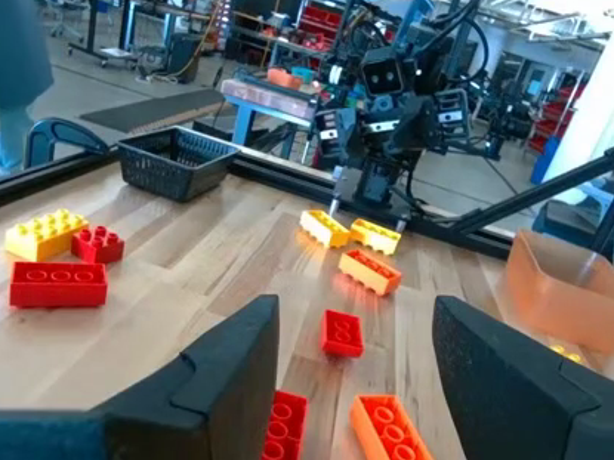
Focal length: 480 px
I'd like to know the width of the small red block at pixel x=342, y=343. Approximately 1.4 inches.
